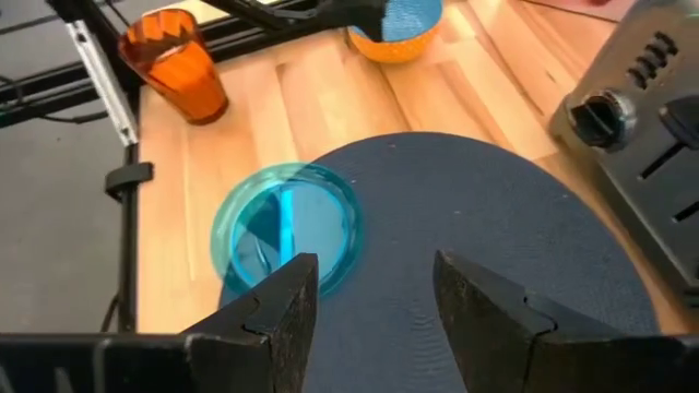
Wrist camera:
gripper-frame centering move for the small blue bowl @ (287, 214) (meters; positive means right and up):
-0.07, -0.09
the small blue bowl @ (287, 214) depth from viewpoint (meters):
0.38
